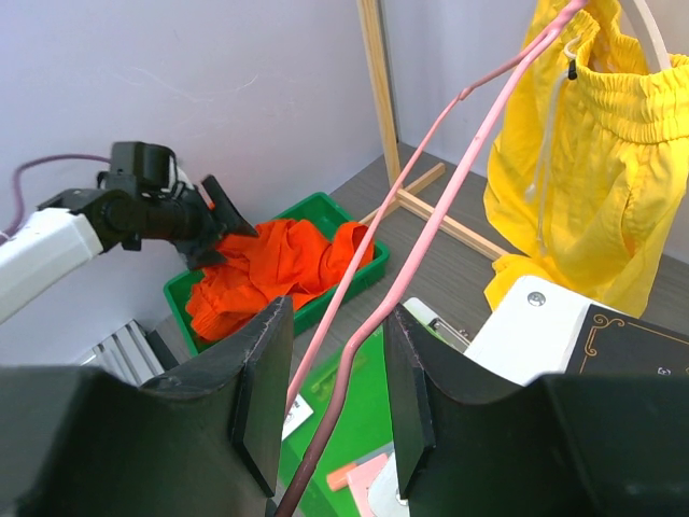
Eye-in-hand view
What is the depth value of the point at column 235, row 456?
Approximately 7.3 cm.
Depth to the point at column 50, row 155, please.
The camera is 61.1 cm from the point at column 50, row 155.
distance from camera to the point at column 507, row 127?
That's 71.4 cm.
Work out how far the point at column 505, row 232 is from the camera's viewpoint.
That's 78.6 cm.
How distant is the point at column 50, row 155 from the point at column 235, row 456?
Somewhere around 70.4 cm.
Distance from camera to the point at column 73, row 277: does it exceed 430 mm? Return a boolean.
True
